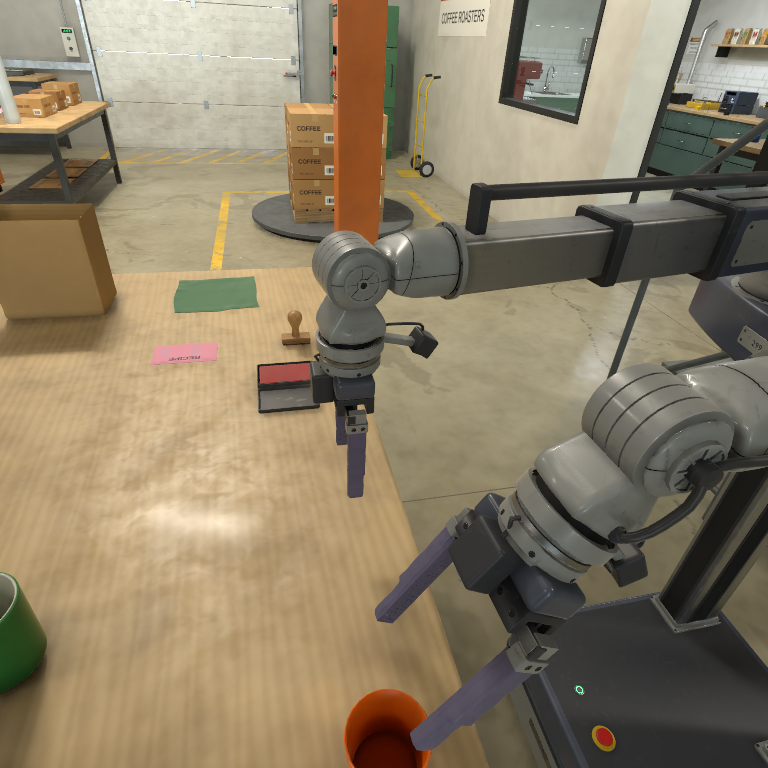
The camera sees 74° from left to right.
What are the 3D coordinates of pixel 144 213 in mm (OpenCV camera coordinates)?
(-2278, -1622, 4812)

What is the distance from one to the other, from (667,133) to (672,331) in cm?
550.1

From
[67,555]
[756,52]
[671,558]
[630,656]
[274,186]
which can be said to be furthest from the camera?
[756,52]

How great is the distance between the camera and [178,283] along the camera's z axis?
135.0cm

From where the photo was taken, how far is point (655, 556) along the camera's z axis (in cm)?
178.7

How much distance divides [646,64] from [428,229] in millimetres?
3620

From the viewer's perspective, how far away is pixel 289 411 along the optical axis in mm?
912

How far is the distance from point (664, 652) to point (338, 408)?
1205mm

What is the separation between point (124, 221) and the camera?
15.044 ft

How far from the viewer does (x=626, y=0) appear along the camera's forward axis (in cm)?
315.8

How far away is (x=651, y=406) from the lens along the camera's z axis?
270 millimetres

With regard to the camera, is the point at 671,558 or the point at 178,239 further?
the point at 178,239

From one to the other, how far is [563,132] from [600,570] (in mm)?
3454

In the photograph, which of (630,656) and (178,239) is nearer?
(630,656)

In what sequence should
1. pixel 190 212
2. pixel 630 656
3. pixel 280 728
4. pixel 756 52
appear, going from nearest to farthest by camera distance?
pixel 280 728 → pixel 630 656 → pixel 190 212 → pixel 756 52

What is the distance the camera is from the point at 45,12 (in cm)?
641.6

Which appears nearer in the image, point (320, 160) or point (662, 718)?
point (662, 718)

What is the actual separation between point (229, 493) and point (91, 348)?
55.0 cm

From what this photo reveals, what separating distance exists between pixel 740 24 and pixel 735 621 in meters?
8.261

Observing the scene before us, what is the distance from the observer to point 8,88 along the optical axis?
3785mm

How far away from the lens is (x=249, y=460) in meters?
0.802

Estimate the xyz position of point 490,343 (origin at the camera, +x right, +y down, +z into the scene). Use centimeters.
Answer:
(63.5, -24.2, 301.8)

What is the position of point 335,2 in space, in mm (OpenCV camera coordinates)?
(-288, -2264, 3002)
